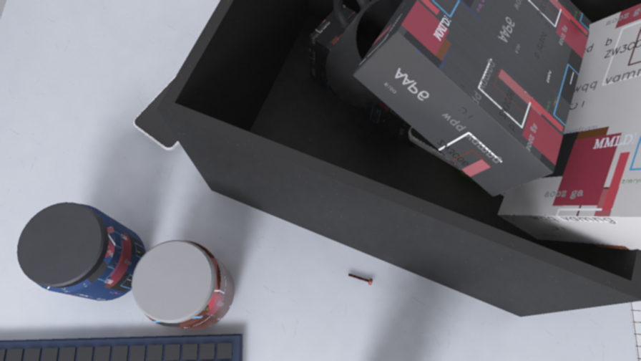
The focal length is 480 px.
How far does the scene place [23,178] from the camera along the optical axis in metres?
0.604

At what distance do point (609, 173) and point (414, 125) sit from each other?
144 mm

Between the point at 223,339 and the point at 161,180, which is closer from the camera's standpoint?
the point at 223,339

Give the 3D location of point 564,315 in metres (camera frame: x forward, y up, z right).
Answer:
(0.557, -0.157, 0.284)

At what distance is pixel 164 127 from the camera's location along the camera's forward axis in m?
0.620

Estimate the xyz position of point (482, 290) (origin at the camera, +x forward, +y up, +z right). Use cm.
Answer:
(51.3, -11.8, 17.3)

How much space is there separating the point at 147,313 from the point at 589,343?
0.483m

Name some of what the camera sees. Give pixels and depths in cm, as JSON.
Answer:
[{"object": "jar", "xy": [182, 286], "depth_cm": 45.4}, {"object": "box", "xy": [483, 81], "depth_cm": 34.4}]

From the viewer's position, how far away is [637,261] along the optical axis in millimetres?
357

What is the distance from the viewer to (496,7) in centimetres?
38.4

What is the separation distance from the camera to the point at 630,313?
0.559 metres

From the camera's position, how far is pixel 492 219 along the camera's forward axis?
0.591m

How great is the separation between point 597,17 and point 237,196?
1.431 ft

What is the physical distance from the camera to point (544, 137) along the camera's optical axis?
35.6 cm

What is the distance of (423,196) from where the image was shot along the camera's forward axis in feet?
1.966

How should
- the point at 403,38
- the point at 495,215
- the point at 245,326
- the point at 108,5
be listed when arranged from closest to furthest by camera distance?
the point at 403,38 → the point at 245,326 → the point at 495,215 → the point at 108,5

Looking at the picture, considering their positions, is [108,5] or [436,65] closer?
[436,65]

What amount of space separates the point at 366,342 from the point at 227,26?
36.9cm
